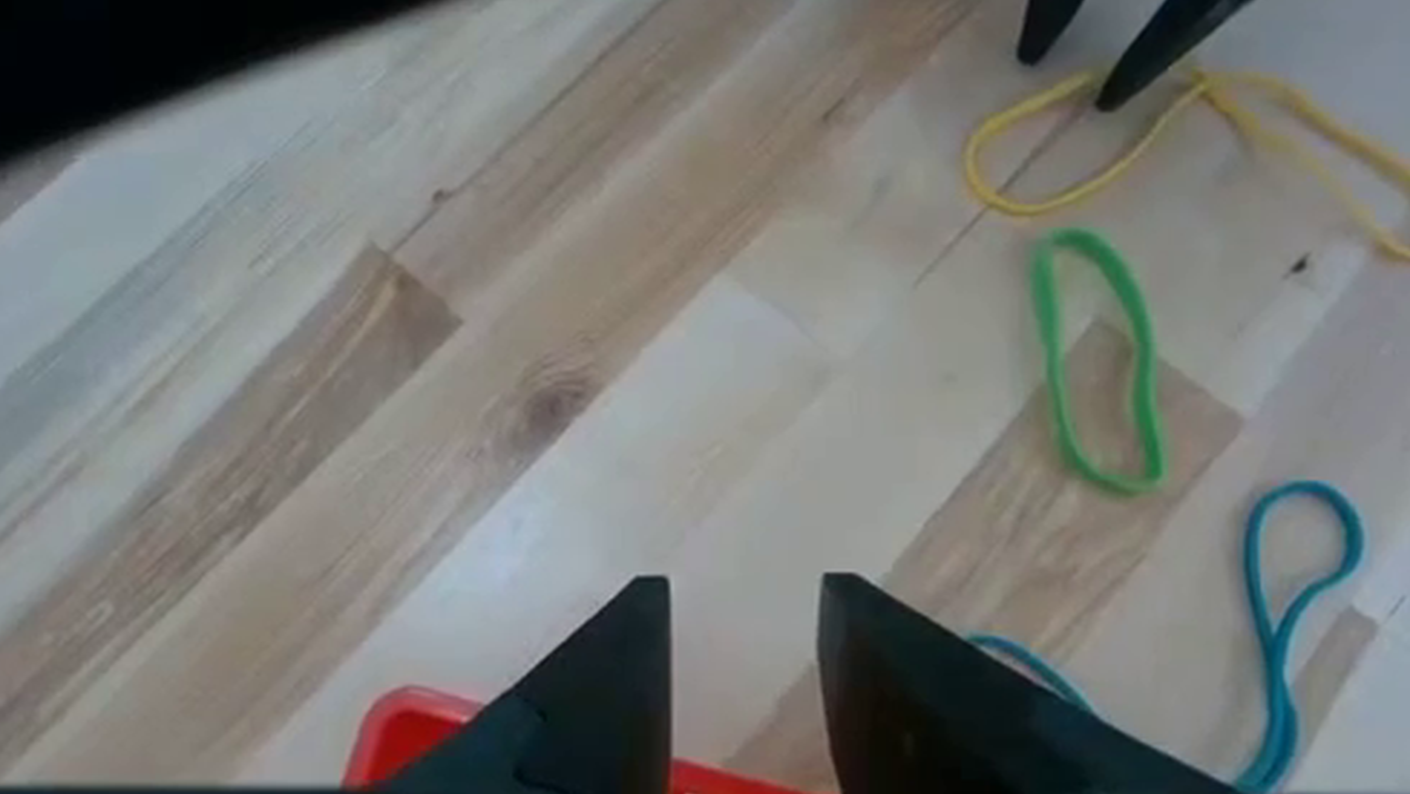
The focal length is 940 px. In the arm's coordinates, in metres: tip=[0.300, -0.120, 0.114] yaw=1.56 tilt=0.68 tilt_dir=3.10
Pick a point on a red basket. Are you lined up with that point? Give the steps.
Red basket: pixel (395, 737)
Where the gripper would land if lowered straight down: (703, 699)
Error right in the picture: about -0.060 m
Error up in the picture: about -0.011 m
Picture right, in the arm's axes = (cos(yaw), sin(yaw)) = (cos(1.56), sin(1.56)) = (0.011, 1.000)
Picture up, in the arm's axes = (-sin(yaw), cos(yaw)) = (-1.000, 0.011)
Move = error right * picture right + error up * picture up = -0.060 * (0.011, 1.000) + (-0.011) * (-1.000, 0.011) = (0.010, -0.060) m
Target = tip + move = (0.300, -0.120) + (0.010, -0.060) = (0.310, -0.180) m
Length of the move = sqrt(0.010^2 + (-0.060)^2) = 0.061 m
Lined up (within 0.02 m)? 0.061 >= 0.02, so no
